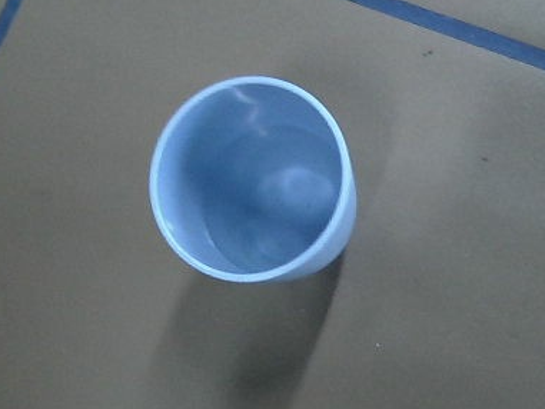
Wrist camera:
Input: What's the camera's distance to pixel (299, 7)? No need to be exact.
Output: 37cm
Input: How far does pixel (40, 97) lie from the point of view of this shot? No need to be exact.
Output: 40cm
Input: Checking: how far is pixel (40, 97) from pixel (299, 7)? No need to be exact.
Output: 16cm
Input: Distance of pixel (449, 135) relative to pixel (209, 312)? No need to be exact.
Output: 16cm
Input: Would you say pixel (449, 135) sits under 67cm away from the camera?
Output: yep
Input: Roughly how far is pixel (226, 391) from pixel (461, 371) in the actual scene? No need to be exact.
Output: 12cm
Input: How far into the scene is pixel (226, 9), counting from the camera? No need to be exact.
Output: 38cm
